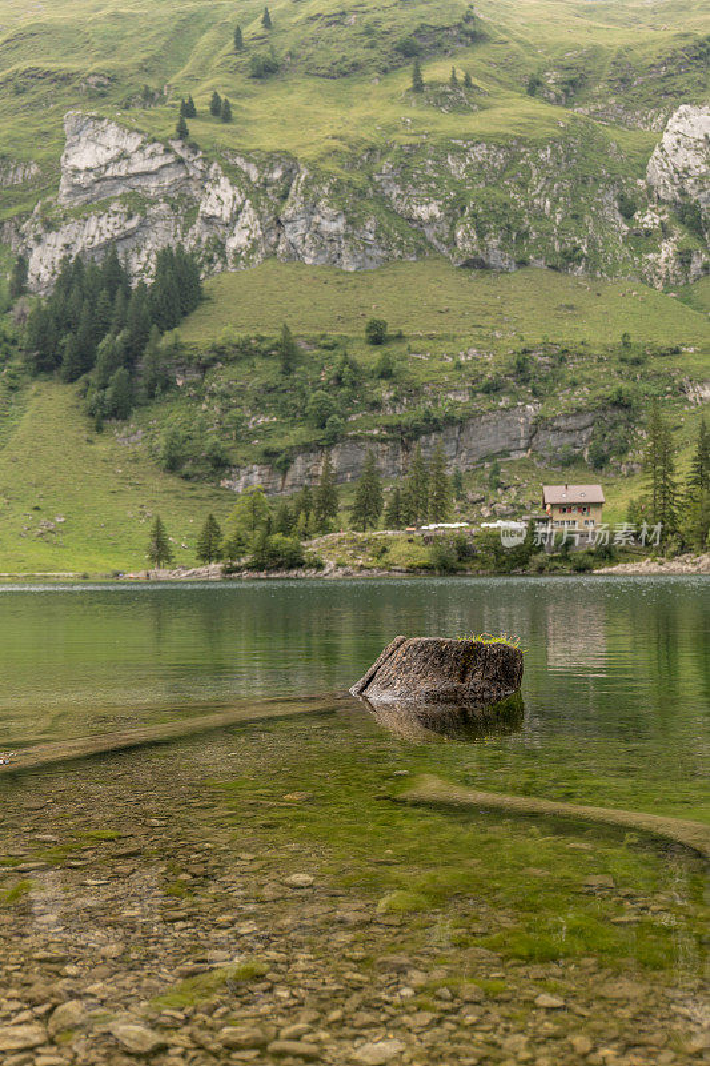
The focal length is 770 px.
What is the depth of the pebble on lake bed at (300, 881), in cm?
903.9
